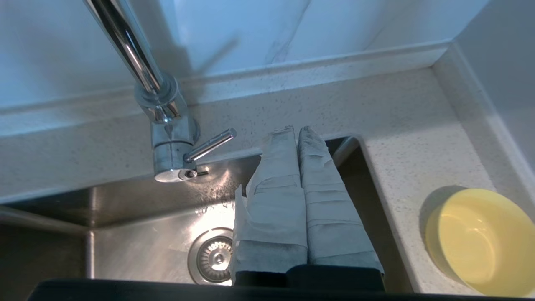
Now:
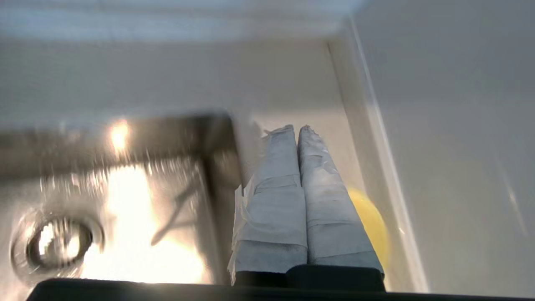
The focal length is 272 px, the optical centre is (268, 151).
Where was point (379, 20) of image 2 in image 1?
[483, 39]
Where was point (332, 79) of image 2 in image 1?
[440, 98]
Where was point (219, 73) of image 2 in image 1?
[342, 108]
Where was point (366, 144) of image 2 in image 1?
[492, 152]
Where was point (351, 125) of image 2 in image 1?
[470, 136]
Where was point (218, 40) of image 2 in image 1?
[339, 82]
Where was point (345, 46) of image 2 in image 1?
[449, 67]
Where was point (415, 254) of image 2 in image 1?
out of view
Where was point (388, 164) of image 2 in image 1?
[523, 169]
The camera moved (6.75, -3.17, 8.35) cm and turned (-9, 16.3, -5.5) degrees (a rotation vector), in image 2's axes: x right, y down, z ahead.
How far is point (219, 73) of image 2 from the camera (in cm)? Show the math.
In image 1: (342, 108)
Lens distortion: small
Without the rotation = (342, 108) rotated by (9, -16.3, 5.5) degrees = (270, 69)
Parallax in x = 270 - 219 = 51 px
Pixels from centre = 270 - 268 = 2 px
Depth = (focal length * move right - pixels from centre * move ahead) / parallax = (272 * 6.75 - 2 * 8.35) / 51 = (1836 - 16.7) / 51 = 1819.3 / 51 = 35.7 cm
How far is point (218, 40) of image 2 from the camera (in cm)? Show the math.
In image 1: (339, 82)
Lens distortion: small
Without the rotation = (339, 82) rotated by (9, -16.3, 5.5) degrees = (270, 41)
Parallax in x = 270 - 218 = 52 px
Pixels from centre = 270 - 268 = 2 px
Depth = (focal length * move right - pixels from centre * move ahead) / parallax = (272 * 6.75 - 2 * 8.35) / 52 = (1836 - 16.7) / 52 = 1819.3 / 52 = 35.0 cm
